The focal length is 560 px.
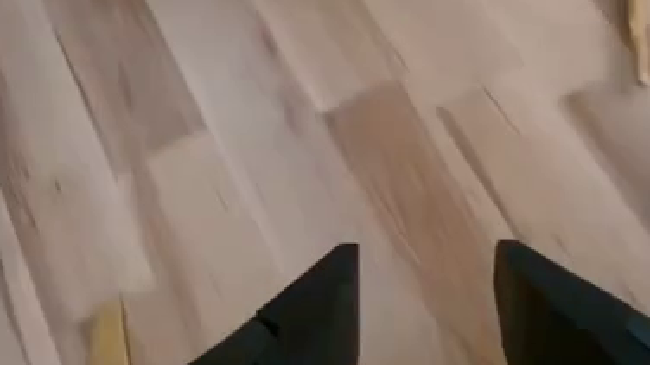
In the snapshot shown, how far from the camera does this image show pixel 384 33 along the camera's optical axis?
0.251 metres

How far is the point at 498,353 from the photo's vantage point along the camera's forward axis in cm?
20.5

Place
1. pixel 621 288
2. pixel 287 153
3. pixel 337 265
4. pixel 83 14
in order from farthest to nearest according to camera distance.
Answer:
pixel 83 14 → pixel 287 153 → pixel 621 288 → pixel 337 265

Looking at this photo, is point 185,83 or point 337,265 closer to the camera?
point 337,265

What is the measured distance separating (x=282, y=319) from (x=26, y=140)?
0.726 feet

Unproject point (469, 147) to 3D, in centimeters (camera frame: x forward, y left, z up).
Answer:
(23.0, -6.1, 1.4)

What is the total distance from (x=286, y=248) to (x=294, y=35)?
0.097 meters

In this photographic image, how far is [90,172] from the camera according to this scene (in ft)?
0.808

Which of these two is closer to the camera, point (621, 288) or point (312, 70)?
point (621, 288)

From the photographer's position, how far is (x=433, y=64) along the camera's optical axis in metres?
0.244

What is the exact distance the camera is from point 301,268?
0.734ft

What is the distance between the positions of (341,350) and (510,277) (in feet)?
0.102

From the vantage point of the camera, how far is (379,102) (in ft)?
0.792

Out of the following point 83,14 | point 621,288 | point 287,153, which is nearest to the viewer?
point 621,288

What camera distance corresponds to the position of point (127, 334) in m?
0.224

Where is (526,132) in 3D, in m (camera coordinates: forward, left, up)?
(0.230, -0.085, 0.021)

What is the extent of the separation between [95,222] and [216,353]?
0.191 meters

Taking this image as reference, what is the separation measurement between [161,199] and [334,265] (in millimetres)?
161

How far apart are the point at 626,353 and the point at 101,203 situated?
221mm

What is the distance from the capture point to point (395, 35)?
0.822ft

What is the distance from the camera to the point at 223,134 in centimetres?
24.5

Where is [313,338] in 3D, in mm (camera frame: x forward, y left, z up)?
(68, 1, -19)

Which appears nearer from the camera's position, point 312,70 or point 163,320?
point 163,320
